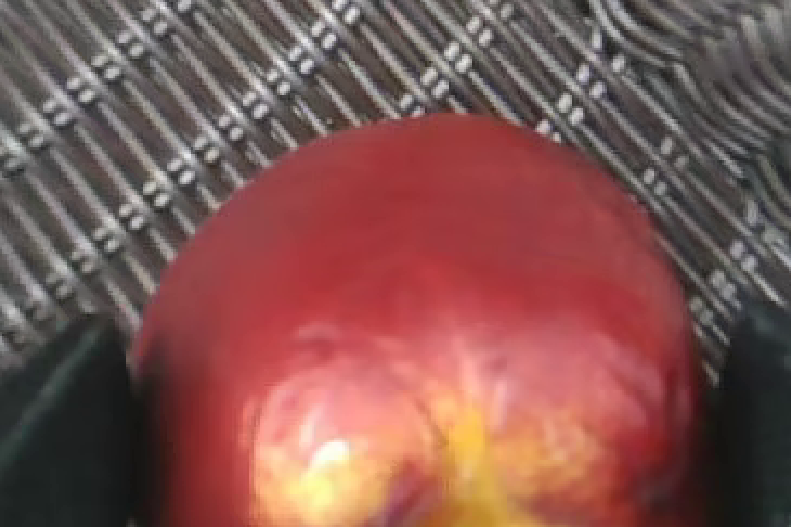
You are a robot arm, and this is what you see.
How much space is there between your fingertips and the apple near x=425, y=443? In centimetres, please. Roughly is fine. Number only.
3
